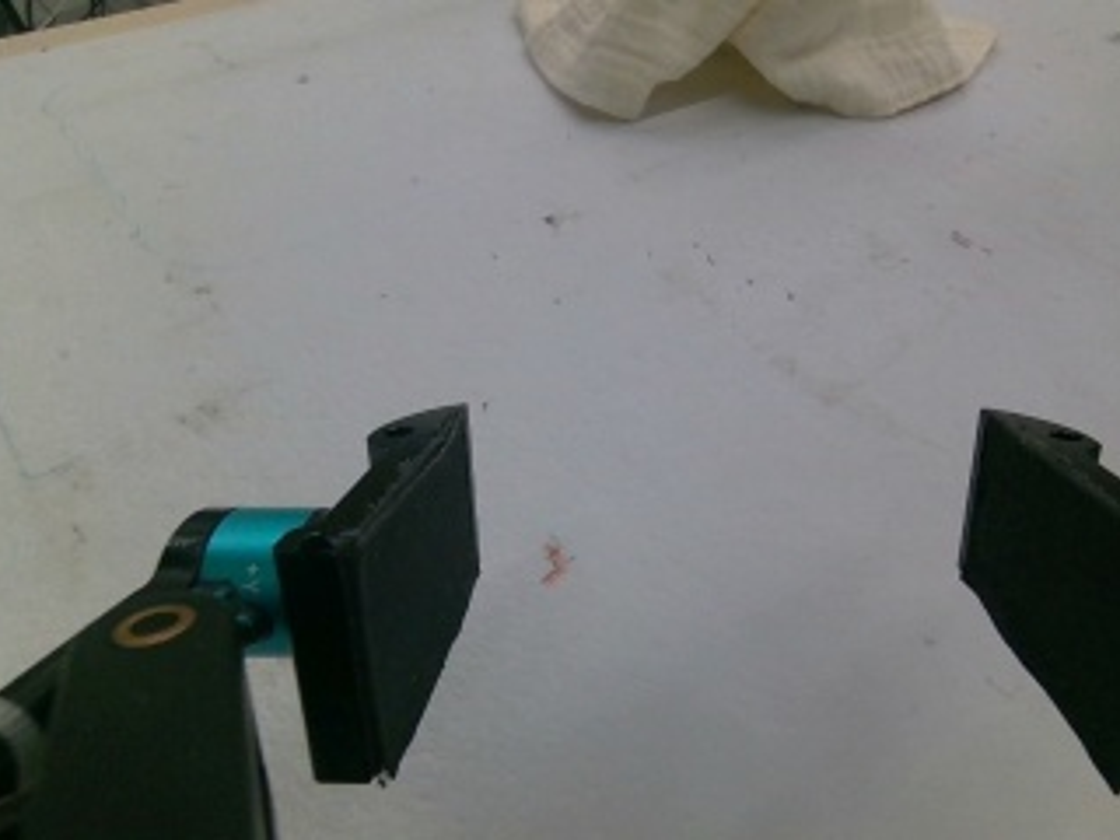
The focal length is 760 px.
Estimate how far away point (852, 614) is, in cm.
17.7
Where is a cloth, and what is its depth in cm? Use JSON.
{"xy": [764, 54], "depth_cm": 31.7}
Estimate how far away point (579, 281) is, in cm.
25.0
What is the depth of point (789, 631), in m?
0.173
